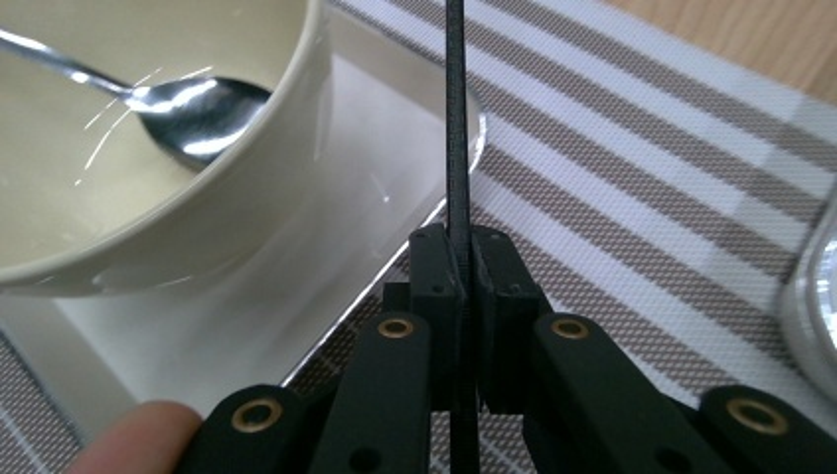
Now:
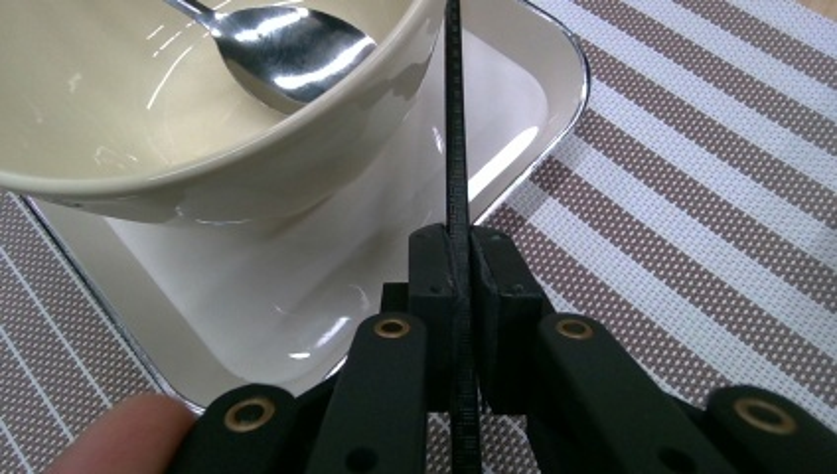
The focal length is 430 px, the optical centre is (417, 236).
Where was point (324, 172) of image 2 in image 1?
[234, 231]
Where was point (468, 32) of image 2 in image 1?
[382, 83]
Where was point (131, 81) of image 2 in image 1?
[61, 157]
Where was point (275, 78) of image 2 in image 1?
[199, 142]
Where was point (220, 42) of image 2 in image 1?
[142, 115]
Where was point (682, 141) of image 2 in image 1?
[580, 165]
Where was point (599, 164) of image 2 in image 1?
[508, 193]
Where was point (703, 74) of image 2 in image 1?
[595, 103]
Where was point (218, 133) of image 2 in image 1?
[150, 197]
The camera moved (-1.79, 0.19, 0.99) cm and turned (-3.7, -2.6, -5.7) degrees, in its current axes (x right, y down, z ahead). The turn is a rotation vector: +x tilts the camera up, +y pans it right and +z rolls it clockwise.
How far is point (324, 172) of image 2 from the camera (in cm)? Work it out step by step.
In image 1: (234, 231)
Lens distortion: small
With the camera's turn undone = (234, 231) rotated by (3.7, 2.6, 5.7) degrees = (259, 187)
Parallax in x = 259 - 324 = -65 px
Pixels from centre = 259 - 417 = -158 px
Depth = (focal length · move right - pixels from centre · move ahead) / parallax = (430 · (-1.79) - (-158) · 0.99) / (-65) = (-769.7 - (-156.42)) / (-65) = -613.28 / (-65) = 9.4 cm
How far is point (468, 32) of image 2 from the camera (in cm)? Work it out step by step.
In image 1: (382, 83)
Lens distortion: small
With the camera's turn undone = (382, 83) rotated by (3.7, 2.6, 5.7) degrees = (418, 49)
Parallax in x = 418 - 468 = -50 px
Pixels from centre = 418 - 417 = 1 px
Depth = (focal length · move right - pixels from centre · move ahead) / parallax = (430 · (-1.79) - 1 · 0.99) / (-50) = (-769.7 - 0.99) / (-50) = -770.69 / (-50) = 15.4 cm
